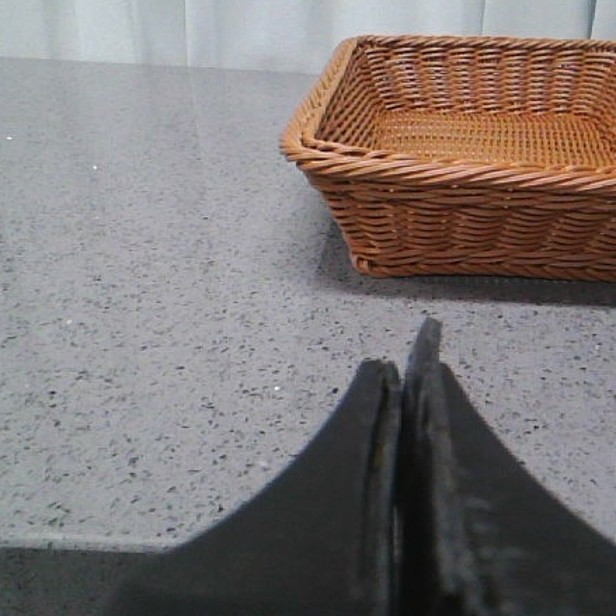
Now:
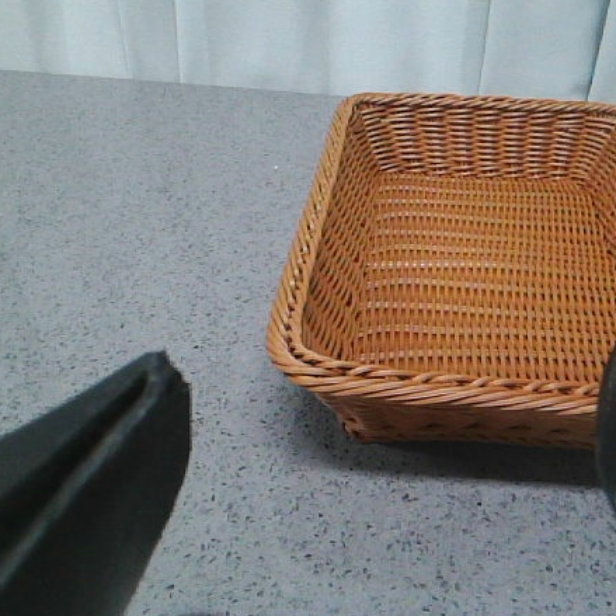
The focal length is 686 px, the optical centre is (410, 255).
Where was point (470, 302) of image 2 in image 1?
hidden
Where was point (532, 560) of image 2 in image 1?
[559, 352]
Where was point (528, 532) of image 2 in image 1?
[552, 335]
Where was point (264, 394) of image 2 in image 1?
[275, 247]
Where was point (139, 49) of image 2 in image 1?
[149, 35]
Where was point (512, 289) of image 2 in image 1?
hidden
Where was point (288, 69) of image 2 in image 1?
[293, 51]
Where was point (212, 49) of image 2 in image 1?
[220, 33]
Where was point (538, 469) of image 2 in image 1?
[559, 295]
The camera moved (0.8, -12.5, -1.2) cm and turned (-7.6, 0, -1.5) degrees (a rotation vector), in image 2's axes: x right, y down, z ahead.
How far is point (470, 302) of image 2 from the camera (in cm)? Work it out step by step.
In image 1: hidden, so can't triangulate
Estimated depth: about 42.3 cm
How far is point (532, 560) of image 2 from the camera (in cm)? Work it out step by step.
In image 1: (559, 352)
Lens distortion: small
Without the rotation = (559, 352) rotated by (7.6, 0, 1.5) degrees = (556, 264)
Parallax in y = 264 - 560 = -296 px
Pixels from centre = 264 - 255 = 9 px
Depth = (focal length * move down - pixels from centre * move ahead) / parallax = (686 * (-12.5) - 9 * (-1.2)) / (-296) = (-8575 - (-10.8)) / (-296) = -8564.2 / (-296) = 28.9 cm
